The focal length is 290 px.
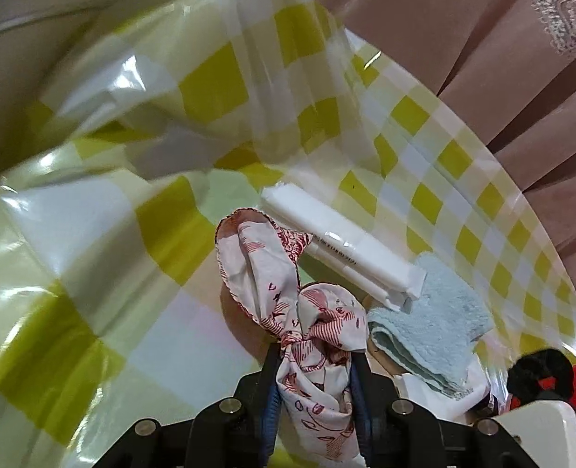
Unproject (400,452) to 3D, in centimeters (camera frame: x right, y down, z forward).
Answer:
(2.9, 5.6, 5.5)

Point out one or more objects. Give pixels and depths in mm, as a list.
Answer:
- light blue towel (431, 326): 179 mm
- white wrapped packs (343, 247): 188 mm
- red-and-white patterned headband (301, 322): 104 mm
- worktop (86, 280): 108 mm

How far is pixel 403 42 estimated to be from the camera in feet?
1.298

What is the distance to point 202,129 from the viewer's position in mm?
199

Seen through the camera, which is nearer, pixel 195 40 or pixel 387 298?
pixel 195 40

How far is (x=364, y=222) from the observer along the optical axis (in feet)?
1.040

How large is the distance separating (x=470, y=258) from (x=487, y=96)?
30.4 cm

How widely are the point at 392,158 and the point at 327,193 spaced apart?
0.590 ft

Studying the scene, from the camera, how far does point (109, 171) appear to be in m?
0.137

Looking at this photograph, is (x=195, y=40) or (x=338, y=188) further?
(x=338, y=188)

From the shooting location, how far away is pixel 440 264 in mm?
229

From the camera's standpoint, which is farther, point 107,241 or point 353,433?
point 107,241

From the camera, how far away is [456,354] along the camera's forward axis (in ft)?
0.566

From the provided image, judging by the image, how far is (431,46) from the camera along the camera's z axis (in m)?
0.382

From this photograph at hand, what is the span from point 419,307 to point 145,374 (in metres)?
0.179

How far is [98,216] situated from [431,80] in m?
0.527

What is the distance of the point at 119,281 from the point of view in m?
0.129

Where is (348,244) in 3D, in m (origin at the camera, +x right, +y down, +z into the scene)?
(0.040, 0.007, 0.188)
